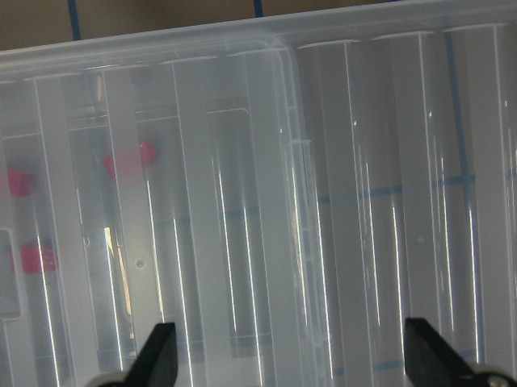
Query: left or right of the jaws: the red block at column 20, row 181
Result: Going by the photo, left.
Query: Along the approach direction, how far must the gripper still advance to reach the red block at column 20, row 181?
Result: About 263 millimetres.
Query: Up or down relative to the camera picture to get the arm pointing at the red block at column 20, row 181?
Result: The gripper should go up.
